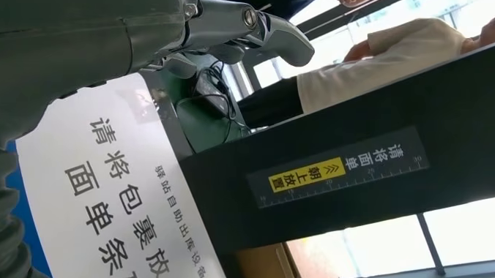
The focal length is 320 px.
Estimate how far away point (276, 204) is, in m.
0.396
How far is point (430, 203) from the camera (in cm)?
32.9
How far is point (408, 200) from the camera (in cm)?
33.8
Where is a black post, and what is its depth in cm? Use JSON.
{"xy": [376, 167], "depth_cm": 34.4}
